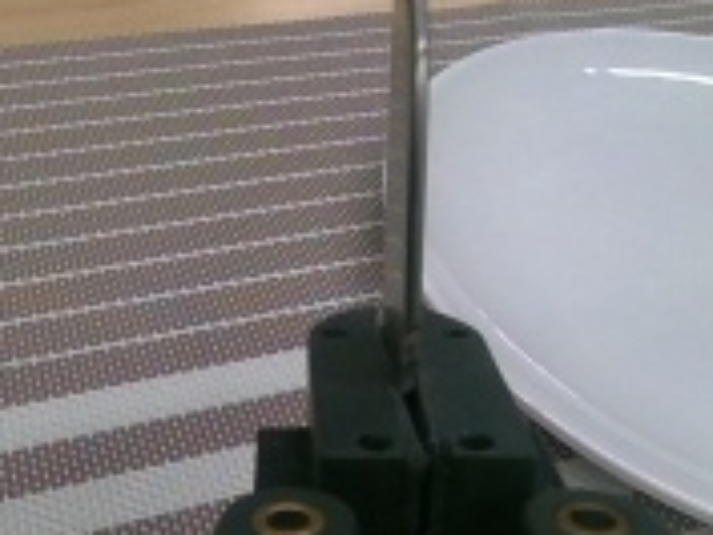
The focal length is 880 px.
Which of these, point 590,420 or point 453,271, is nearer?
point 590,420

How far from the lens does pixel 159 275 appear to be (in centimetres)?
21.0

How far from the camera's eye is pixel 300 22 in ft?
1.039

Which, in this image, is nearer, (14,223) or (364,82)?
(14,223)

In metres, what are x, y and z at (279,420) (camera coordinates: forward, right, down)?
(0.182, -0.016, 0.032)

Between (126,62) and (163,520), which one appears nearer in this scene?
(163,520)

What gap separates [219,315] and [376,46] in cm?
14.4

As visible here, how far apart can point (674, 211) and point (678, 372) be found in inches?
2.52

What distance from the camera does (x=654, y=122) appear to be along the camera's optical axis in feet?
0.925

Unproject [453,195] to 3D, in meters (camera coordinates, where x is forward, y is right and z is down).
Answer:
(0.233, 0.025, -0.019)

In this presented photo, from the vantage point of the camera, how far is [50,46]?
0.285m

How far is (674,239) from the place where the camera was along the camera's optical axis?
0.242 m

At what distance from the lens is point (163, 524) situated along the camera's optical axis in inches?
6.29

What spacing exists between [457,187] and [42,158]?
11.4cm

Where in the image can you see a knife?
[404, 94]

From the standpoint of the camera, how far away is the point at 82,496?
6.37 inches

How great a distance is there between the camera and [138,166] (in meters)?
0.242

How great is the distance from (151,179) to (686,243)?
0.146m
